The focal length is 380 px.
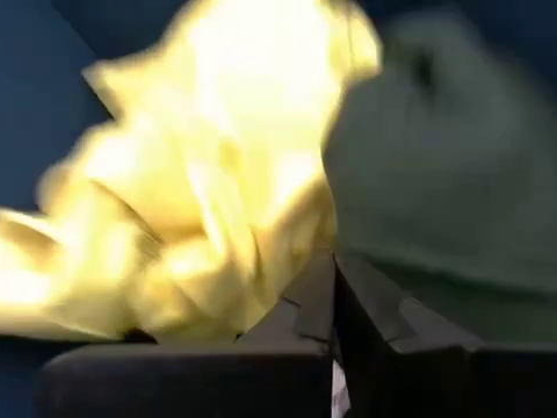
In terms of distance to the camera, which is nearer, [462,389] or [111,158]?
[462,389]

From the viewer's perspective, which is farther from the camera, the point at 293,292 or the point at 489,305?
the point at 489,305

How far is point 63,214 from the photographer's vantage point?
5.73 inches

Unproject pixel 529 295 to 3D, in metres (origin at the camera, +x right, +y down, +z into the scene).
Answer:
(0.096, 0.033, 0.139)

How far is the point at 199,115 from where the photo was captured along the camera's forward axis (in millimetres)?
177

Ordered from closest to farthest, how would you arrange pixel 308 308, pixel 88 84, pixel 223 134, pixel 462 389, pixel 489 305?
1. pixel 462 389
2. pixel 308 308
3. pixel 489 305
4. pixel 223 134
5. pixel 88 84

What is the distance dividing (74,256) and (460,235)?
143 millimetres

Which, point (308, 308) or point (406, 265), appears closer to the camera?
point (308, 308)

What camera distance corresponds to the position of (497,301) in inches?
5.60

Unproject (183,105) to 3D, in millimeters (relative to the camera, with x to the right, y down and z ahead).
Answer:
(-44, -49, 181)

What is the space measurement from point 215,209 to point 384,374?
113 millimetres

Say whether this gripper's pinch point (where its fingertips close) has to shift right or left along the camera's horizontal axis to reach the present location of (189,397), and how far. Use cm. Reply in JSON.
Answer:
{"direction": "left", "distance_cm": 2.3}

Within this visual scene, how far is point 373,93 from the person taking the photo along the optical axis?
0.166m

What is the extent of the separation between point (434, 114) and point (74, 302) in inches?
6.19

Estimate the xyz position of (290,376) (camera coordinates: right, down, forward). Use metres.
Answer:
(0.001, 0.016, 0.035)

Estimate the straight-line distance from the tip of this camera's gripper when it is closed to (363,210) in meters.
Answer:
0.049

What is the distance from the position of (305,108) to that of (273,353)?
0.498 feet

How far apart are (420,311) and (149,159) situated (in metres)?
0.128

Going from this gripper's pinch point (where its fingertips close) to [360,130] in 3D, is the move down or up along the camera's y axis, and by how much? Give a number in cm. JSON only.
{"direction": "up", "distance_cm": 5.2}

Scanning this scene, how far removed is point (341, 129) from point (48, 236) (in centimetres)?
12.1

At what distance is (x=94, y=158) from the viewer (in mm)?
153

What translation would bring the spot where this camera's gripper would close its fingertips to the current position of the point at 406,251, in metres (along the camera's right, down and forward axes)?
(0.035, -0.002, 0.036)

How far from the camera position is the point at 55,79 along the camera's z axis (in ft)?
0.679

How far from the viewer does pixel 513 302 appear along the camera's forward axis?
141 millimetres

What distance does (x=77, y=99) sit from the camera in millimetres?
214

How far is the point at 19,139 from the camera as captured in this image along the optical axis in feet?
0.608

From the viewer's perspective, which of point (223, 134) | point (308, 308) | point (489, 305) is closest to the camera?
point (308, 308)
